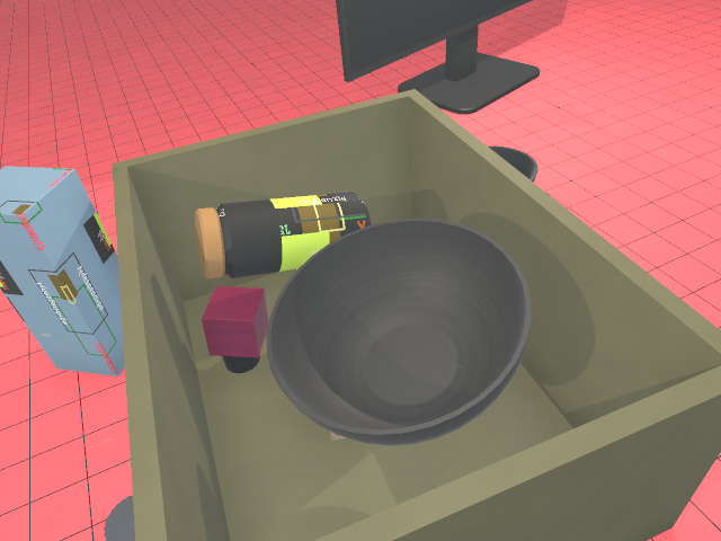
i need the depth for the jar at (273, 232)
Reply in plain English. 42.2 centimeters, roughly.
Depth ordering question: the point at (501, 362) in front of the bowl at (400, 330) relative to the camera? Yes.
what is distance of the box at (61, 268) to the camera
Reply in plain English. Close to 43.9 centimeters.
